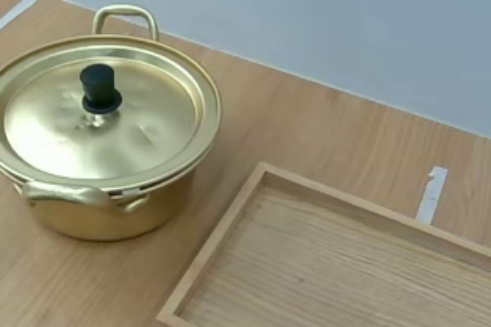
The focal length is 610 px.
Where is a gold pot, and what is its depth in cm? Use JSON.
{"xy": [102, 122], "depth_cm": 41.1}
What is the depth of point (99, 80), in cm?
40.1
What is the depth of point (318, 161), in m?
0.51
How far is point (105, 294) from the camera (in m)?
0.41
